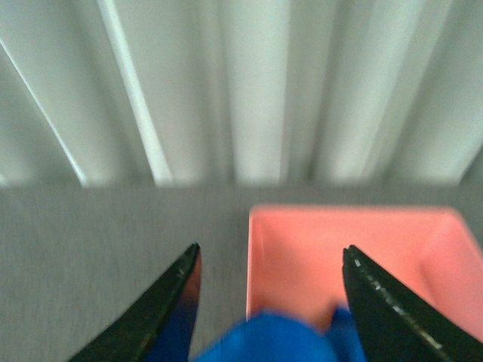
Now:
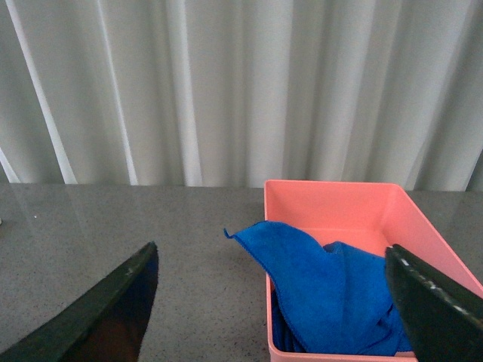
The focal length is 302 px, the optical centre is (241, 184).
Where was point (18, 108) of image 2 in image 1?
out of view
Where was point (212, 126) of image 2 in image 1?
[175, 106]
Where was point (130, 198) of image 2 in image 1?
[77, 208]
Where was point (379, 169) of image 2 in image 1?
[415, 152]
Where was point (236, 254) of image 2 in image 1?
[213, 315]
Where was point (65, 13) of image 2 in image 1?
out of view
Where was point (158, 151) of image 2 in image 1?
[106, 137]
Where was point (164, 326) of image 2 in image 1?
out of view
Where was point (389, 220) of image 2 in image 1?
[431, 260]
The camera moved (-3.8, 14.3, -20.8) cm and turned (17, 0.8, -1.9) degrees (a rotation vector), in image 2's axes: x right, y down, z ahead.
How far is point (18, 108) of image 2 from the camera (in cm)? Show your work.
In image 1: out of view, so can't triangulate
Depth ≈ 66.7 cm
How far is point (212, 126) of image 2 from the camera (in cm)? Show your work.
In image 1: (175, 106)
Lens distortion: small
With the camera's turn undone = (175, 106) rotated by (-17, -0.8, 1.9) degrees = (174, 195)
Disparity in y = 195 - 126 = 69 px
Pixels from centre = 195 - 184 = 11 px
Depth = (focal length × move down - pixels from centre × move ahead) / disparity = (302 × 14.3 - 11 × (-20.8)) / 69 = (4318.6 - (-228.8)) / 69 = 4547.4 / 69 = 65.9 cm
